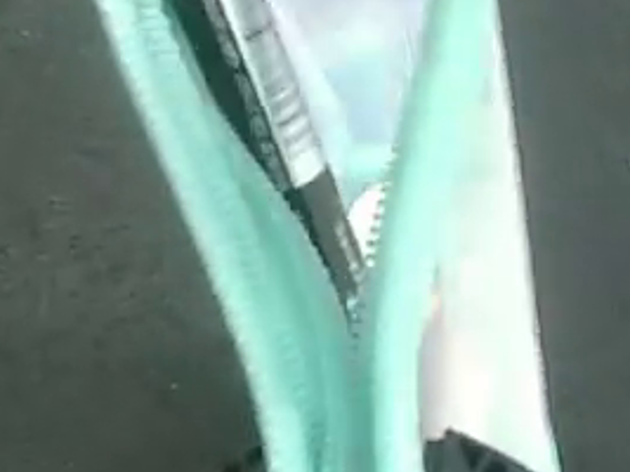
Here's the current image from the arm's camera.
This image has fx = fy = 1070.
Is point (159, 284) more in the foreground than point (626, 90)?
yes

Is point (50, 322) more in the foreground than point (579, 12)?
yes

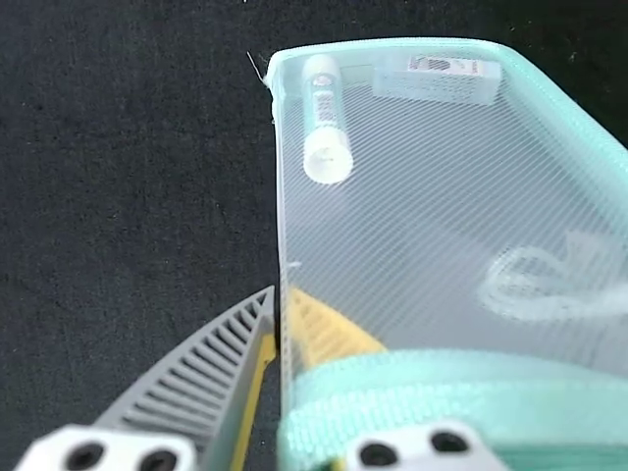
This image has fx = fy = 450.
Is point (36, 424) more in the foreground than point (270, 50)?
no

